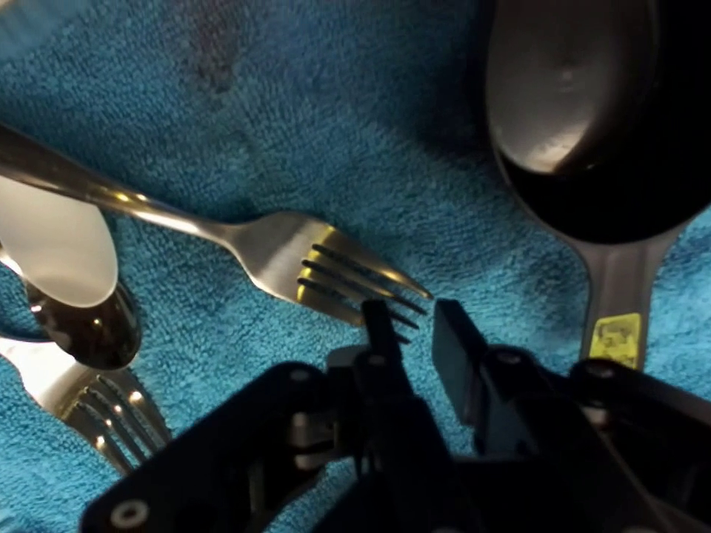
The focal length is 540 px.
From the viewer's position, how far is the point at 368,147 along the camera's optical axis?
0.567 ft

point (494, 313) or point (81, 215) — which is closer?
point (81, 215)

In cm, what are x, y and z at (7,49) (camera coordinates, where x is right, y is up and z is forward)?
(-10.2, 6.4, 15.3)

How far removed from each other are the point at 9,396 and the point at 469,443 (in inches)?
6.37

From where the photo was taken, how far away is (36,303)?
165mm

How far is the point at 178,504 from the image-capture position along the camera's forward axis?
0.269ft

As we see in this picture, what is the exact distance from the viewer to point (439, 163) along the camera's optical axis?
0.177m

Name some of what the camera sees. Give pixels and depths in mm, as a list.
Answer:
- small black pan (623,275): 162 mm
- blue towel (283,133): 168 mm
- white spoon (54,237): 161 mm
- metal fork (275,240): 172 mm
- dark spoon (109,334): 171 mm

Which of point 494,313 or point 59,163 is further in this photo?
point 494,313

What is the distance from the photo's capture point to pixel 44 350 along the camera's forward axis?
0.169 m

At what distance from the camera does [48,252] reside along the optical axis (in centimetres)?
16.1

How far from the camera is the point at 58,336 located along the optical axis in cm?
16.9

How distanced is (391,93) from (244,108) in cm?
4.6

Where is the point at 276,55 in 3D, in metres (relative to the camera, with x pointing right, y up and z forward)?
(-0.024, 0.064, 0.164)

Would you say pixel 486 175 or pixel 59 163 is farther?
pixel 486 175

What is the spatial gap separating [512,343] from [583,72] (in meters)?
0.092

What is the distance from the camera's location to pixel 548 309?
7.52 inches

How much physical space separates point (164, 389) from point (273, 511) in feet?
0.290
